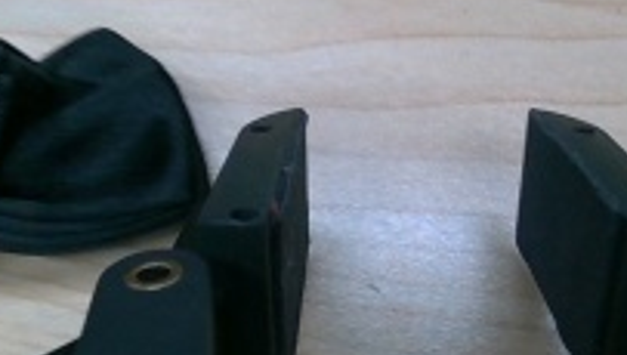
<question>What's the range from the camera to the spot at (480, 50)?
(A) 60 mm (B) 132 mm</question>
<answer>(B)</answer>
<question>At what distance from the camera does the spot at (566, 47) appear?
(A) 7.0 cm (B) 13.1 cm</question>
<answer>(B)</answer>
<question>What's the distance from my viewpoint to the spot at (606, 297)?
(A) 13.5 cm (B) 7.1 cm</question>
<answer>(B)</answer>
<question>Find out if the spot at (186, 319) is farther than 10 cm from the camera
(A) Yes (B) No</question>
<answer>(B)</answer>
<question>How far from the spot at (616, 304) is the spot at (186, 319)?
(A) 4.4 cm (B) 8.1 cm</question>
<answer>(A)</answer>
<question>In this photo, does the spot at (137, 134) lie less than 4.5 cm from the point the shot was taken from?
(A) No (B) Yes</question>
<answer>(A)</answer>
